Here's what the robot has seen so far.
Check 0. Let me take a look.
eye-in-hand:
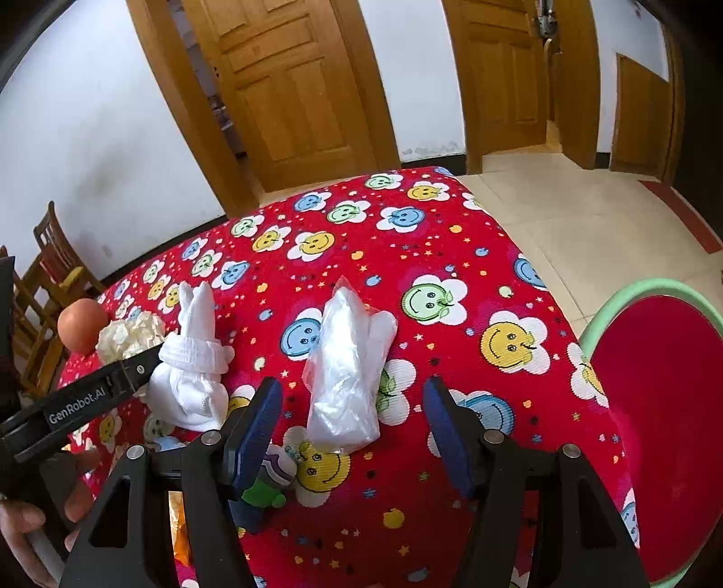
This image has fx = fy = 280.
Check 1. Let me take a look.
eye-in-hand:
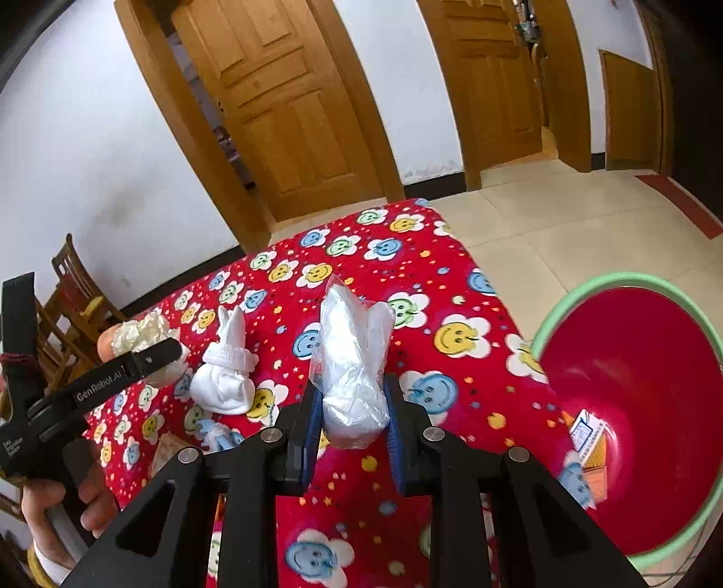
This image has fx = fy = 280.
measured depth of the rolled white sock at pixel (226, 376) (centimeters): 18
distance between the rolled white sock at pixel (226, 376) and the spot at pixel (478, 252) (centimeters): 108
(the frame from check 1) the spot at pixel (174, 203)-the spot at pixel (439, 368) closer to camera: spot at pixel (439, 368)
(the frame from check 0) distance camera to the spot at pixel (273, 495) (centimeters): 10
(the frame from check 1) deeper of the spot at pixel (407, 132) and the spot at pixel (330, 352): spot at pixel (407, 132)
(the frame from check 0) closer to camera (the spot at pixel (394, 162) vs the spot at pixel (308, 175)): spot at pixel (394, 162)
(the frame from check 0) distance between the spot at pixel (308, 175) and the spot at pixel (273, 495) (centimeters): 173
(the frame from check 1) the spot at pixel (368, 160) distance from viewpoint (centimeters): 140
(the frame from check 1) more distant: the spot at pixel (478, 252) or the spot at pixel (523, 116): spot at pixel (523, 116)
